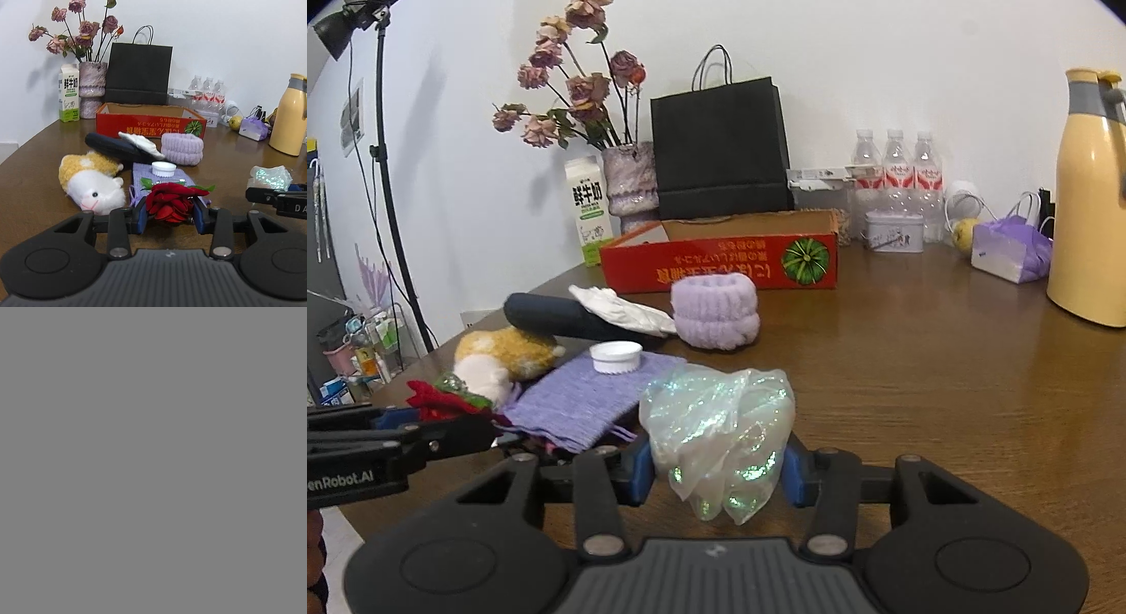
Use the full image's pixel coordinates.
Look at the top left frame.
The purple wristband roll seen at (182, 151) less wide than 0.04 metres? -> No.
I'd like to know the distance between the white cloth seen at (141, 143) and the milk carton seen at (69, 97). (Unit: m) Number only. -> 0.476
